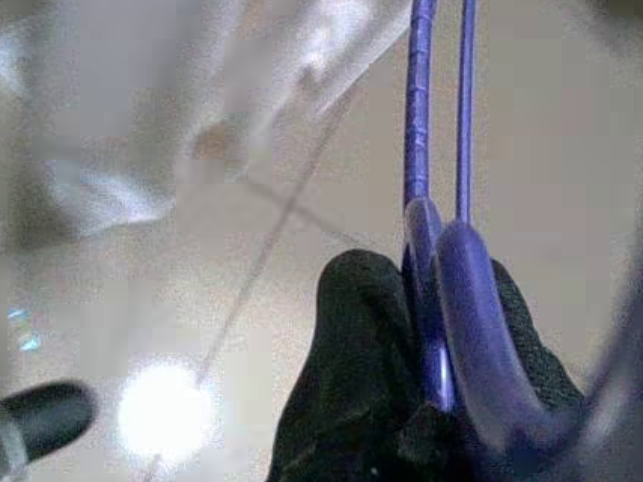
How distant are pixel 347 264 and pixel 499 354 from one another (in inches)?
1.01

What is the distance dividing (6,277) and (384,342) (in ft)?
2.225

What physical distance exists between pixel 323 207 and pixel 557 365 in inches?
28.57

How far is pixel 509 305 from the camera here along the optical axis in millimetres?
74

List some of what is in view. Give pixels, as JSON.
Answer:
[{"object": "purple hanger", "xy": [435, 148]}]

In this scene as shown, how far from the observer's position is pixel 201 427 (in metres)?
0.715

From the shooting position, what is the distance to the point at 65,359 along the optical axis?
67.4 centimetres

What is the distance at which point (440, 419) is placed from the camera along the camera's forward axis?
0.064 meters

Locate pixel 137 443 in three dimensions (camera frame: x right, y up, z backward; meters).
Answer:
(-0.200, -0.221, -0.692)

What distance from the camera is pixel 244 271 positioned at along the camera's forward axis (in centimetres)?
74.8

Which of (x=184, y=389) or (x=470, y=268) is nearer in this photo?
(x=470, y=268)

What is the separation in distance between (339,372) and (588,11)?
1.070 m

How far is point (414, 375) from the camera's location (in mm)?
68

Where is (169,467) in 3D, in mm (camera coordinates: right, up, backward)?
(-167, -251, -700)

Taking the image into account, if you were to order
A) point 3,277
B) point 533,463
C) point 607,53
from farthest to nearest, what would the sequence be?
point 607,53, point 3,277, point 533,463

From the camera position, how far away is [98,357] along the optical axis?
2.248ft

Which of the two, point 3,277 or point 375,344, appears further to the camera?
point 3,277

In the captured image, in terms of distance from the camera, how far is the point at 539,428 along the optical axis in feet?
0.207
